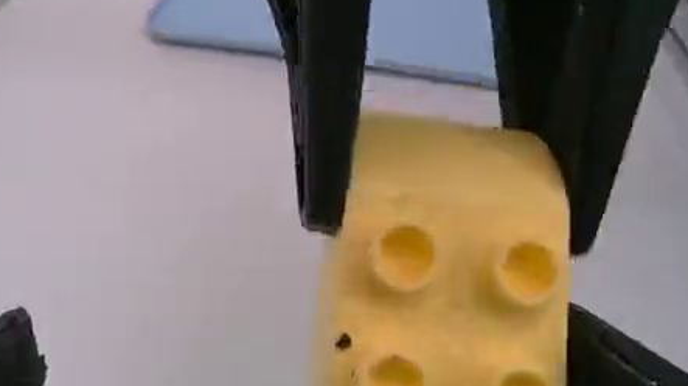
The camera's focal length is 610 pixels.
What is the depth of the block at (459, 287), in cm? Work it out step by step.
Actual size ≈ 3.1 cm
Edges: (322, 274), (568, 298)
Apparent size = sqrt((568 - 322)^2 + (298 - 274)^2) = 247 px
Distance from the camera = focal length * actual size / apparent size = 610 * 3.1 / 247 = 7.7 cm
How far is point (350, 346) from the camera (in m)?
0.07
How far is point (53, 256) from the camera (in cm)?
37.4
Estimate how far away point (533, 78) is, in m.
0.11
